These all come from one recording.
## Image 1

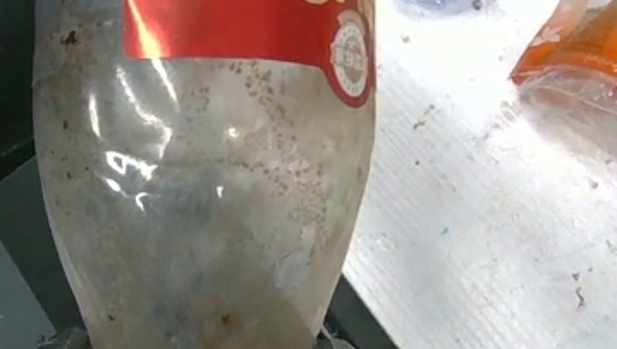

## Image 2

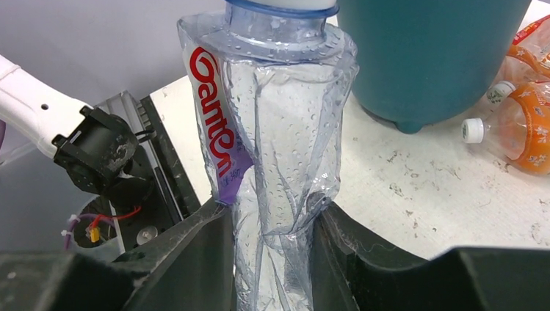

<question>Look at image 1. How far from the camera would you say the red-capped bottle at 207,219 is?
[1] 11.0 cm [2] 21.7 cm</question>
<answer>[1]</answer>
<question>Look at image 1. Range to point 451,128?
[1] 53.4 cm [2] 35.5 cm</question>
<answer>[2]</answer>
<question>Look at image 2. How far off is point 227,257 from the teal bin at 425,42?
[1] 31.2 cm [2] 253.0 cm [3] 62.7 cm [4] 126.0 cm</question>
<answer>[1]</answer>
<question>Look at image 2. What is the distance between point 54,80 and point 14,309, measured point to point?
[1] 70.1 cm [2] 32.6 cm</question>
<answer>[1]</answer>
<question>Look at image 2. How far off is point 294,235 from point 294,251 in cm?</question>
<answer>0.6 cm</answer>
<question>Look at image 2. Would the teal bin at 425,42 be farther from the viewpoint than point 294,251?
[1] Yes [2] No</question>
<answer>[1]</answer>
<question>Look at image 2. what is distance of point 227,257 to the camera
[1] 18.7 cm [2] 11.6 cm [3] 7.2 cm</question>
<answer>[2]</answer>
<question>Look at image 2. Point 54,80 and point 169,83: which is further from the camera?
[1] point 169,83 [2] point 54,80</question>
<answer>[1]</answer>
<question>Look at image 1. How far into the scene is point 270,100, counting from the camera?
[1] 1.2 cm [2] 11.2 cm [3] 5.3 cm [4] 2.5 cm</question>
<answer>[2]</answer>
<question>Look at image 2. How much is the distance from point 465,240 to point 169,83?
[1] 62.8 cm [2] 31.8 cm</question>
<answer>[1]</answer>
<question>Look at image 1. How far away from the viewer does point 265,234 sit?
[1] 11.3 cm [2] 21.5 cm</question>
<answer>[1]</answer>
